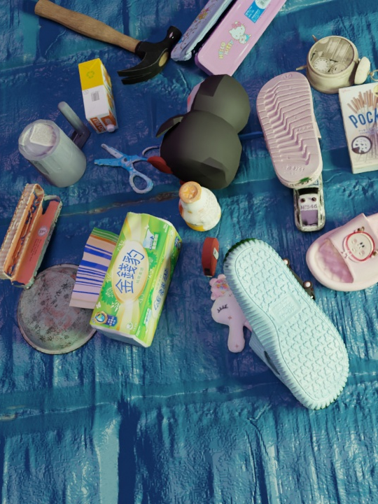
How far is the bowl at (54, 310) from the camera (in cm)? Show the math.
Endpoints: (57, 264), (56, 354)
Physical size ≈ 14.9 cm
Size in the image = √((57 − 56)² + (354 − 264)²) = 90 px
Focal length ≈ 640 px
Depth = focal length × physical size ÷ size in the image = 640 × 14.9 ÷ 90 = 106.0 cm
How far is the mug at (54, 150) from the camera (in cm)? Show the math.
Endpoints: (31, 122), (78, 180)
Physical size ≈ 13.1 cm
Size in the image = √((78 − 31)² + (180 − 122)²) = 75 px
Depth = focal length × physical size ÷ size in the image = 640 × 13.1 ÷ 75 = 111.8 cm
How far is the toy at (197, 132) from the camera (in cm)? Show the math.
Endpoints: (217, 74), (189, 181)
Physical size ≈ 17.8 cm
Size in the image = √((217 − 189)² + (181 − 74)²) = 111 px
Depth = focal length × physical size ÷ size in the image = 640 × 17.8 ÷ 111 = 102.6 cm
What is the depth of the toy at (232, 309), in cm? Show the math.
Endpoints: (210, 280), (244, 347)
Physical size ≈ 11.8 cm
Size in the image = √((244 − 210)² + (347 − 280)²) = 75 px
Depth = focal length × physical size ÷ size in the image = 640 × 11.8 ÷ 75 = 100.7 cm
